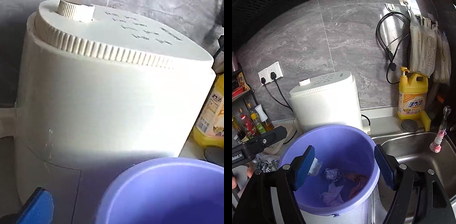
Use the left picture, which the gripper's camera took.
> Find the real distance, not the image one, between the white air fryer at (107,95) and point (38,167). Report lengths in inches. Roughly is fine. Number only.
4
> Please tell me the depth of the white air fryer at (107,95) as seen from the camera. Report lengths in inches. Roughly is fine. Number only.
8
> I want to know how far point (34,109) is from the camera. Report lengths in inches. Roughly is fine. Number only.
9
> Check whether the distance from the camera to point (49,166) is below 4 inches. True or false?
False
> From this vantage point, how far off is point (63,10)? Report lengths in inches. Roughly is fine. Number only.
9
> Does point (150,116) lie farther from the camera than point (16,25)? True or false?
False
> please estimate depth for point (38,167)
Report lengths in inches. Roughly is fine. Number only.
10
